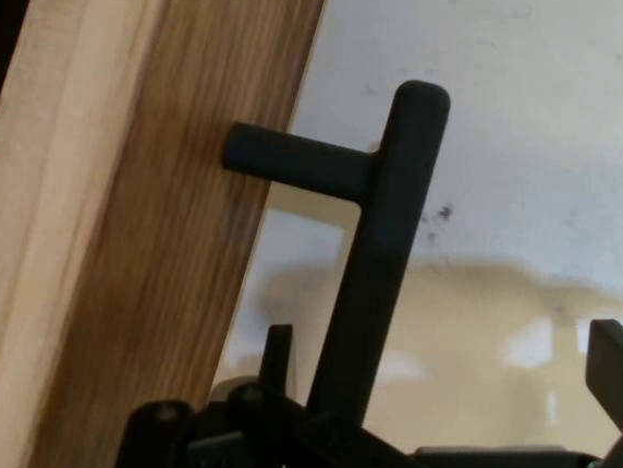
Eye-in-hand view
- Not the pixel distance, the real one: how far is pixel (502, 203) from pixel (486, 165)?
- 1.5 centimeters
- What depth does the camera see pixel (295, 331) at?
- 23.8 centimeters
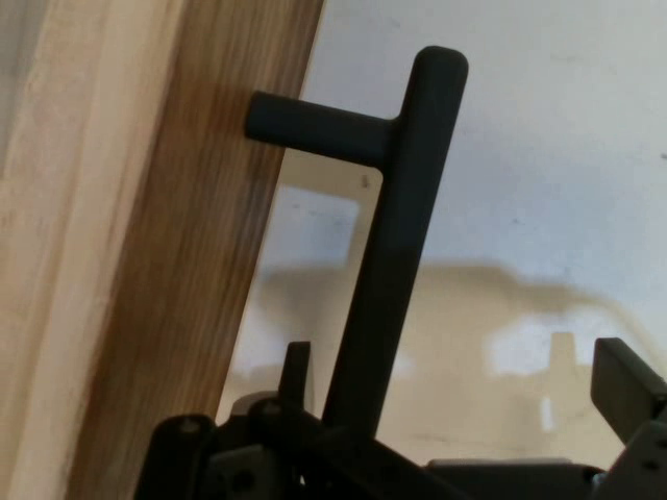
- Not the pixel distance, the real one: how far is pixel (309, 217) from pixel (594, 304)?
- 10.8 centimeters
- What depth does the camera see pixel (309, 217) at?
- 24.0 centimeters
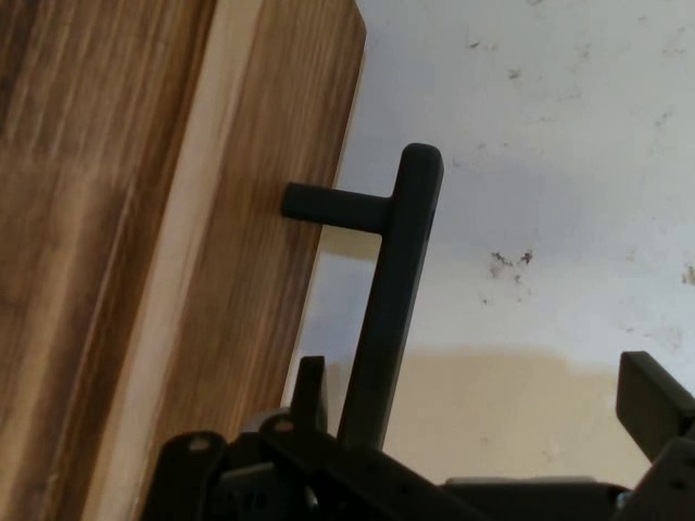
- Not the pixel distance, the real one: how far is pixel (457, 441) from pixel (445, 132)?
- 13.8 centimeters
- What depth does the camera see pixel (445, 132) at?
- 30.4 centimeters
